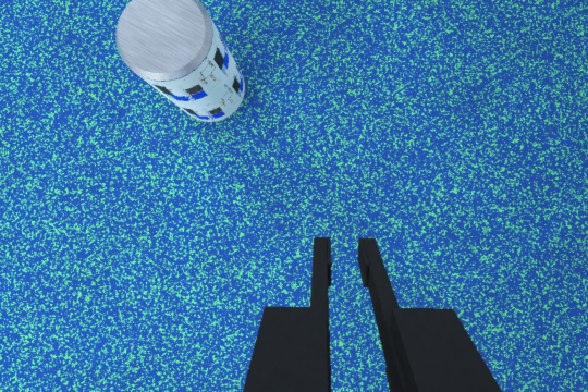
how much further does the gripper need to advance to be level with the can
Give it in inches. Just the number. 5.6
How far would the fingers have to move in a straight line to touch the surface at (x=44, y=315)? Give it in inches. Just the number. 14.8
How far ahead of the fingertips is the surface at (x=4, y=169), measured along the gripper's pointing direction? Give it in inches. Just the number. 8.6
My fingers need to get to the surface at (x=567, y=56). Left or right, up or down, forward or back, by how much each? Give it in inches. Just the number. Count left and down and forward as positive. (-10.4, -3.7, +10.5)
Find the left/right offset of the can relative to the tips of the gripper. Give it in inches. Just the number. Positive means left. +4.5
Tell me if the surface at (x=4, y=169) is further right than the fingers. (yes/no) no
